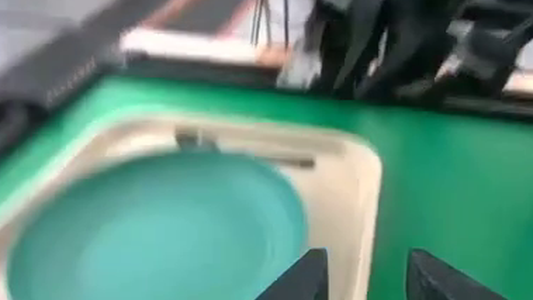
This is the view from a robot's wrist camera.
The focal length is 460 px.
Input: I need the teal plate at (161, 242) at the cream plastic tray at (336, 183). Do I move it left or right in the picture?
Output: right
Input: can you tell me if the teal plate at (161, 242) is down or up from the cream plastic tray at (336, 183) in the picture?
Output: down
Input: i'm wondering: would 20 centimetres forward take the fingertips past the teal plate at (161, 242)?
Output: no
